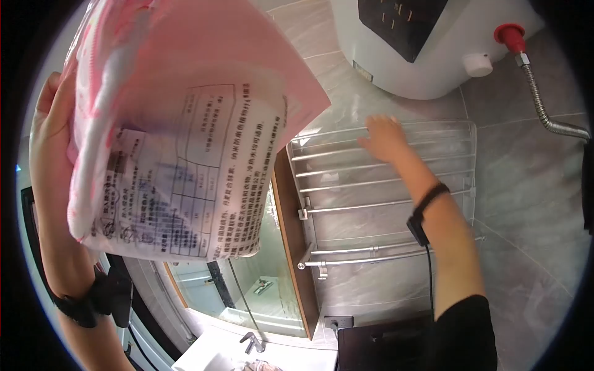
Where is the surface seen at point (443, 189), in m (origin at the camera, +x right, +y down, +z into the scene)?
(0.248, 0.005, 0.280)

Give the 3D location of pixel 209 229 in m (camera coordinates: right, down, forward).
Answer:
(-0.064, 0.029, 0.111)

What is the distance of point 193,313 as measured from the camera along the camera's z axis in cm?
92.8

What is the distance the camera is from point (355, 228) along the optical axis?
0.570m

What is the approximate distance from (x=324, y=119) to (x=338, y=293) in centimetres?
60.9

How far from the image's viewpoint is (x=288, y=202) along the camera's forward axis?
19.50 inches

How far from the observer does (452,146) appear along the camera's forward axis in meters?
0.435

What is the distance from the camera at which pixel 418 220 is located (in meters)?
0.306

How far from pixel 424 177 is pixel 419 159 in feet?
0.123

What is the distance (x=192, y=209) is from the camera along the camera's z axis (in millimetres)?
103

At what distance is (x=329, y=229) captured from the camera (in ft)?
1.923

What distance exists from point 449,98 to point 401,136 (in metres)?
0.263

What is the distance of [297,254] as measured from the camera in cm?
50.9

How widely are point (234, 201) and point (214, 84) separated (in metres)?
0.076

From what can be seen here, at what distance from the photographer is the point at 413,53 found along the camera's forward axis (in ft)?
0.539

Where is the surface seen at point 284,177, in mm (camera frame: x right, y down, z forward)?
(-57, -23, 480)
